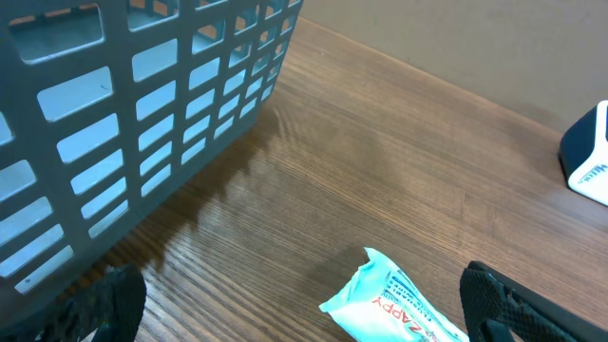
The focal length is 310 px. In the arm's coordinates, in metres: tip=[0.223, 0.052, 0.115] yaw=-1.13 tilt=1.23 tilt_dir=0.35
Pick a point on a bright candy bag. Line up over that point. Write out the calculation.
Bright candy bag: at (381, 309)
Spot straight below the gripper: below the picture
Gap right in the picture ≈ 0.072 m
Gap up in the picture ≈ 0.028 m
Picture right, in the arm's axes = (cos(yaw), sin(yaw)) = (cos(-1.13), sin(-1.13)) = (0.427, -0.904)
Picture up, in the arm's axes = (-sin(yaw), cos(yaw)) = (0.904, 0.427)
Move = gap right × picture right + gap up × picture up = 0.072 × (0.427, -0.904) + 0.028 × (0.904, 0.427) = (0.056, -0.053) m
Goal = tip + move = (0.223, 0.052) + (0.056, -0.053) = (0.279, -0.001) m
Length of the move = √(0.056² + (-0.053)²) = 0.077 m
Lined up before moving (within 0.02 m)? 0.077 ≥ 0.02, so no
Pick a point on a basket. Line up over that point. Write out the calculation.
Basket: at (138, 80)
Spot straight below the gripper: below the picture
Gap right in the picture ≈ -0.076 m
Gap up in the picture ≈ 0.079 m
Picture right, in the arm's axes = (cos(yaw), sin(yaw)) = (cos(-1.13), sin(-1.13)) = (0.427, -0.904)
Picture up, in the arm's axes = (-sin(yaw), cos(yaw)) = (0.904, 0.427)
Move = gap right × picture right + gap up × picture up = -0.076 × (0.427, -0.904) + 0.079 × (0.904, 0.427) = (0.039, 0.102) m
Goal = tip + move = (0.223, 0.052) + (0.039, 0.102) = (0.262, 0.154) m
Length of the move = √(0.039² + 0.102²) = 0.109 m
Lined up before moving (within 0.02 m)? 0.109 ≥ 0.02, so no
